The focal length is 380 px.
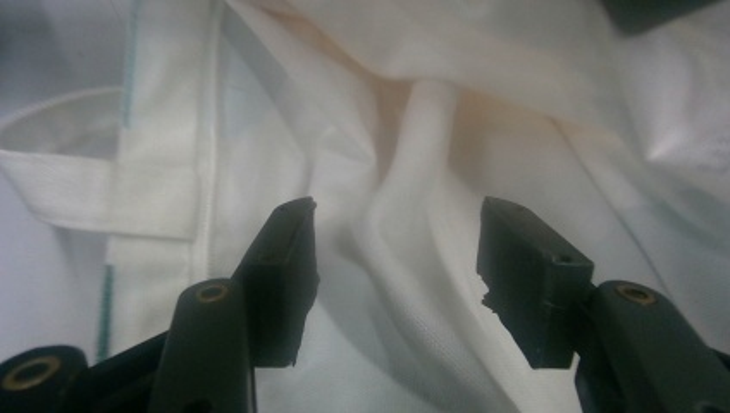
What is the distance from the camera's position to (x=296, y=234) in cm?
8.2

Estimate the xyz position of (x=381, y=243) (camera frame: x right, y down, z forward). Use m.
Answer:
(0.007, 0.015, 0.151)

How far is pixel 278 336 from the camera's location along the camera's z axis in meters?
0.073

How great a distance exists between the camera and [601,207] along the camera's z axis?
168 mm

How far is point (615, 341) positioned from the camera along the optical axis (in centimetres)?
5.8

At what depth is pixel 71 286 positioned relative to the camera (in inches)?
5.63

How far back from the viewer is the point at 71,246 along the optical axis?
147 millimetres

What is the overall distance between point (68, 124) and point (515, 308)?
0.210 metres

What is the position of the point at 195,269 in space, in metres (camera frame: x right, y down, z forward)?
(-0.064, 0.024, 0.142)

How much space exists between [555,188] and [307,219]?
0.437 ft

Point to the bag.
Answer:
(414, 112)

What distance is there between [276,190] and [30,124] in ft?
0.409

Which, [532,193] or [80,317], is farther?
[532,193]

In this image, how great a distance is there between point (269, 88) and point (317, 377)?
131mm

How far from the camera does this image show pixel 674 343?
56mm

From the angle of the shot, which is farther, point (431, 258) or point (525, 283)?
point (431, 258)

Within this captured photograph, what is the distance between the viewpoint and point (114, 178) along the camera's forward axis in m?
0.144

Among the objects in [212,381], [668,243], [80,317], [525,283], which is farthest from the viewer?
[668,243]
